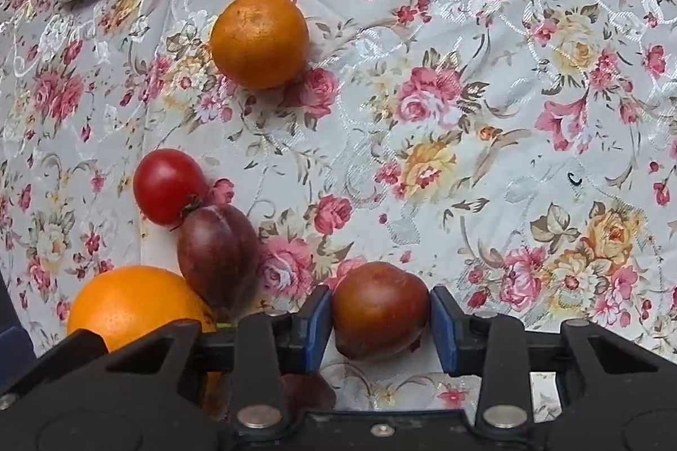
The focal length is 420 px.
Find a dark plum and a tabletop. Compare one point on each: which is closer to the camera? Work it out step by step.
Dark plum: pixel (380, 309), depth ≈ 12.2 cm
Tabletop: pixel (543, 62), depth ≈ 17.3 cm
Depths: 12.2 < 17.3
Closer to the camera: dark plum
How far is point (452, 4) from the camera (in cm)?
17.8
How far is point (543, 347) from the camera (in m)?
0.09
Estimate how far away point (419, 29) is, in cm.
17.8
